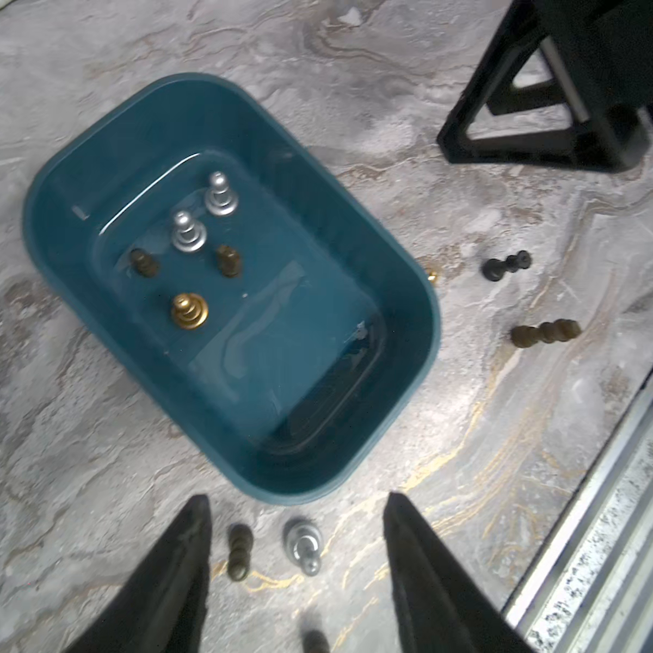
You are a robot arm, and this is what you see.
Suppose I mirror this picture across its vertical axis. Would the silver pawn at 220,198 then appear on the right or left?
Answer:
right
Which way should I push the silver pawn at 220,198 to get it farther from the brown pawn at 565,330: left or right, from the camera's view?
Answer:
left
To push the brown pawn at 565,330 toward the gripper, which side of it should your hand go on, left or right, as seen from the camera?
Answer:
right
